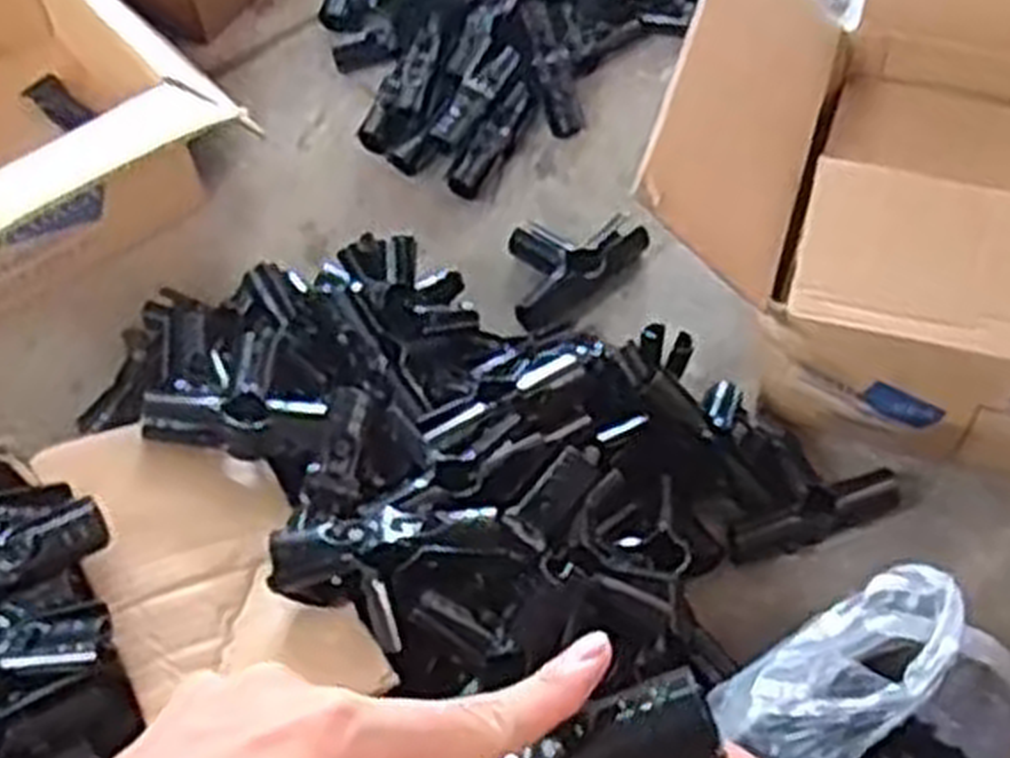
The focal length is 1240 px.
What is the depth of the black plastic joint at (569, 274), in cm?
103.9
